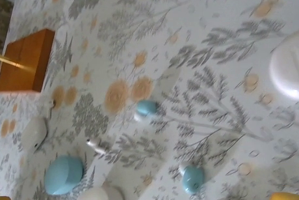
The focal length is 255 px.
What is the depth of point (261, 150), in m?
0.18
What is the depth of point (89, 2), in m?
0.41
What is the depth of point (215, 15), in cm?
23.7
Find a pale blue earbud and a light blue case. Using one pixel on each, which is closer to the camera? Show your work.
Pale blue earbud: at (193, 178), depth ≈ 20.3 cm
Light blue case: at (64, 175), depth ≈ 30.5 cm
Comparison: 20.3 < 30.5
Answer: pale blue earbud
